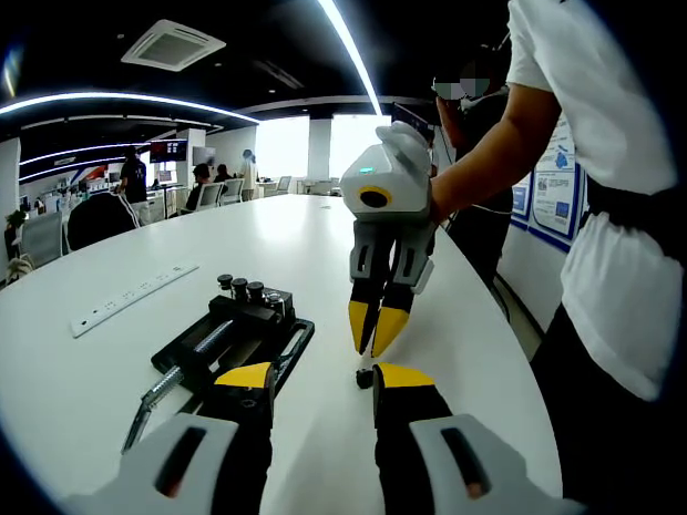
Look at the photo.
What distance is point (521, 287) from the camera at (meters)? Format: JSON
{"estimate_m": 1.85}
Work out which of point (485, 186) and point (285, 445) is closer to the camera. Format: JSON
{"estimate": "point (285, 445)"}
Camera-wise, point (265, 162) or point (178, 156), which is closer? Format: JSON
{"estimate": "point (178, 156)"}
